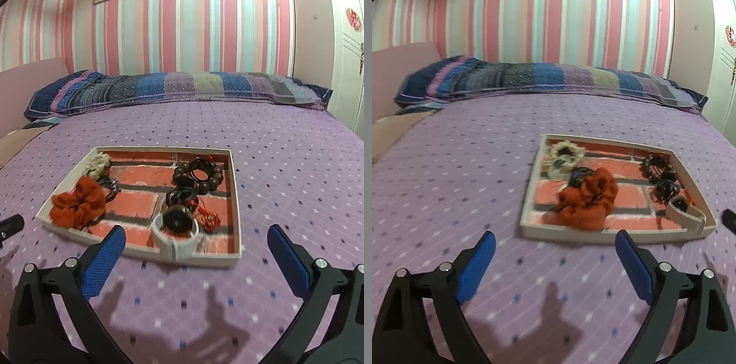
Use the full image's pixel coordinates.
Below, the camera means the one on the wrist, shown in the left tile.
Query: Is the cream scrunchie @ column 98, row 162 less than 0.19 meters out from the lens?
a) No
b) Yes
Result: a
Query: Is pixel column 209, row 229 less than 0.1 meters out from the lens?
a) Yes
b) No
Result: b
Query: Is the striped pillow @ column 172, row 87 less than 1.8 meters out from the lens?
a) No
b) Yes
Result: b
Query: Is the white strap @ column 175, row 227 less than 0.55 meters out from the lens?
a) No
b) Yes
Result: b
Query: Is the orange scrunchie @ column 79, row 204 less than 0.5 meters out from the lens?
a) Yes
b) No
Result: a
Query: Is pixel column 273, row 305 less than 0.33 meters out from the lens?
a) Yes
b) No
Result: a
